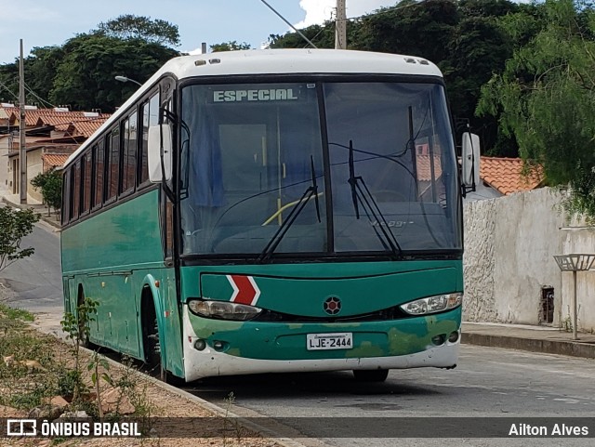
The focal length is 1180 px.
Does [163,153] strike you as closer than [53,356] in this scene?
Yes

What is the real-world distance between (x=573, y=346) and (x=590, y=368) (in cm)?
229

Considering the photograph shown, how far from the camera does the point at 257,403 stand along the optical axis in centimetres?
1054

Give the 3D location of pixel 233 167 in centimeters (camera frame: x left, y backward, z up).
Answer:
(56, -1042, 49)

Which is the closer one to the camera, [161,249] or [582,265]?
[161,249]

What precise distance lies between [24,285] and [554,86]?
87.6 ft

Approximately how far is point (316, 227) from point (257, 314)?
3.03ft

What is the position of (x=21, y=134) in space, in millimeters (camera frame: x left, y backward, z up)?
(14927, -64062, 4833)

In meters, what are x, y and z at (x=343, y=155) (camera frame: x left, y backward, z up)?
(-0.41, -10.55, 0.61)

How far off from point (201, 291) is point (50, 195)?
54189mm

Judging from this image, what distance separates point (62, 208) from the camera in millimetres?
21562

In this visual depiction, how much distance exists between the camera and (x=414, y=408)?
9914mm

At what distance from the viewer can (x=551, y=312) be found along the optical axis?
70.2ft

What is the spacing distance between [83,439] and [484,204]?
16.7 m

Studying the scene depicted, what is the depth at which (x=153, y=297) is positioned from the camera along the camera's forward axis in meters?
11.8

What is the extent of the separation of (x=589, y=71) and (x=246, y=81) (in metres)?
8.28

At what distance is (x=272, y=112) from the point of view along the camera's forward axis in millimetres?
10617

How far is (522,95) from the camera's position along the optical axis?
1930 centimetres

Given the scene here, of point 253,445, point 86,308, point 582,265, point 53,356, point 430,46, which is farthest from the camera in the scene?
point 430,46

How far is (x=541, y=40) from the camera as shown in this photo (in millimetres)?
17891

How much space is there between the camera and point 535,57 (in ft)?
59.3

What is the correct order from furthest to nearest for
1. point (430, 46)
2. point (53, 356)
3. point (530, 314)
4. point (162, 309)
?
point (430, 46) > point (530, 314) > point (53, 356) > point (162, 309)

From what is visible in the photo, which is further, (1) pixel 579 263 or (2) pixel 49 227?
(2) pixel 49 227
